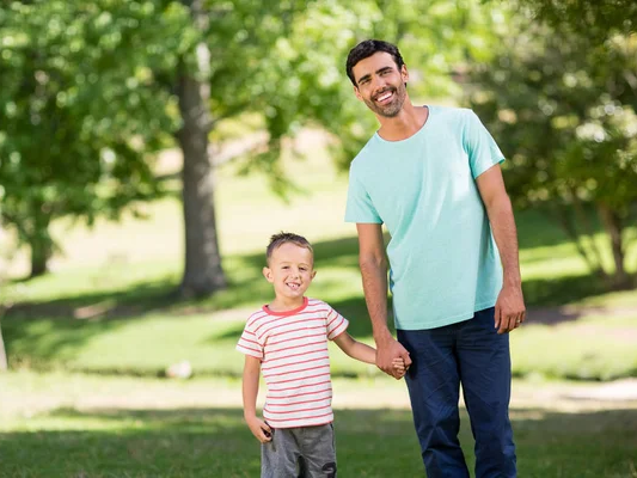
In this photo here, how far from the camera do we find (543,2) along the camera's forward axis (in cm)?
783

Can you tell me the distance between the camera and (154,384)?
55.2 feet

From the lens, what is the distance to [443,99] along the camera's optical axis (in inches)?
936

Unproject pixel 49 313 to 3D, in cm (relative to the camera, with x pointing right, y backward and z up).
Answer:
(-671, -2523, -186)

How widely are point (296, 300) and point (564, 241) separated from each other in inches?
979

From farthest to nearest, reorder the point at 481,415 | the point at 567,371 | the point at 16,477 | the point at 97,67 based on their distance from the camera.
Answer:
the point at 97,67
the point at 567,371
the point at 16,477
the point at 481,415

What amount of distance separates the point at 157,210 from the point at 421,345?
42.7 metres

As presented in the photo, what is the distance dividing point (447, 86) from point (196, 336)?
294 inches

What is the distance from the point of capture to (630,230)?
91.6ft

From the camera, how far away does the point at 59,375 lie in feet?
58.1

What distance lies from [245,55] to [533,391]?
30.7 ft

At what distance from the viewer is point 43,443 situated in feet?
24.2

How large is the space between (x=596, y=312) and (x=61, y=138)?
11505 mm

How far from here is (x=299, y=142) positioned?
52366 mm

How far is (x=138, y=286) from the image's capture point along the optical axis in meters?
28.0

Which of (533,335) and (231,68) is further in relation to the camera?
(231,68)

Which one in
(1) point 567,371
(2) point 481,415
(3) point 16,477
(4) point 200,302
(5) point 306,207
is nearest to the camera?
(2) point 481,415

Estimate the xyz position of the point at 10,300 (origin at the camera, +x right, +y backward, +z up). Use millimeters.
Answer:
(-6186, -20286, -1235)

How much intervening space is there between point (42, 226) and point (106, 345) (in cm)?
296

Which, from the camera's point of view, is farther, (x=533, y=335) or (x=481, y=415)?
(x=533, y=335)

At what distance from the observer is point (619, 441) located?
8852 millimetres

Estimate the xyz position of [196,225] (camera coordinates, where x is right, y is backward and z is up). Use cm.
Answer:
(-277, -2307, 31)

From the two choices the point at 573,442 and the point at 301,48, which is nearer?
the point at 573,442
